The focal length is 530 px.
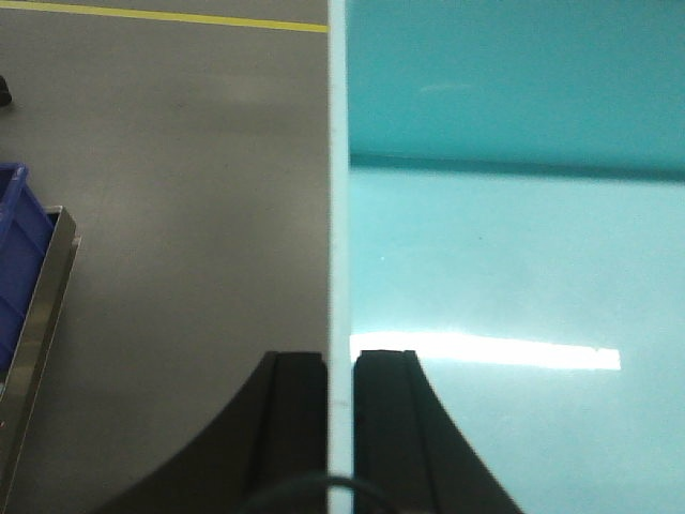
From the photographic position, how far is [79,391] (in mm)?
1151

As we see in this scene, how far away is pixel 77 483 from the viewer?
3.471 ft

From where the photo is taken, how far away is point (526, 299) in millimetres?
203

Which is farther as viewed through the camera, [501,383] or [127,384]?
[127,384]

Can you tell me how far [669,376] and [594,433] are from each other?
1.99 inches

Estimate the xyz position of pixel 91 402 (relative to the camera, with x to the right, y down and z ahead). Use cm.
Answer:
(-51.1, 36.2, 114.1)

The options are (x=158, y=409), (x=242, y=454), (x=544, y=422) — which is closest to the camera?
(x=242, y=454)

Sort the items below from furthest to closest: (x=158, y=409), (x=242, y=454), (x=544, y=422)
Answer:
(x=158, y=409)
(x=544, y=422)
(x=242, y=454)

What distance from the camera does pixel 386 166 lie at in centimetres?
25.1

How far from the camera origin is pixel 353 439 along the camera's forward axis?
8.5 centimetres

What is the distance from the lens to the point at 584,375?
201mm

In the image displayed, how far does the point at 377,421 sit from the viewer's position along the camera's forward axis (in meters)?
0.088

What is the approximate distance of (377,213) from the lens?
22.5 centimetres

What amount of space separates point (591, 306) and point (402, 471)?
0.525ft

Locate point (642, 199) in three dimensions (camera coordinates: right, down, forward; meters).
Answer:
(0.140, -0.015, 0.239)

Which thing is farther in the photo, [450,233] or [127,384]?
[127,384]

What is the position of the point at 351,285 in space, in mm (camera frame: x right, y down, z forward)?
(9, 23, 229)

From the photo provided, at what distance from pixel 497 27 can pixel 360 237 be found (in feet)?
0.335

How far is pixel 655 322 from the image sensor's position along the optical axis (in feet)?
0.732

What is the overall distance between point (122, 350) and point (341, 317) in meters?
1.219

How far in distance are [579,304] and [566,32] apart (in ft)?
0.362

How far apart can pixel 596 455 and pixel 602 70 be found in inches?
6.13
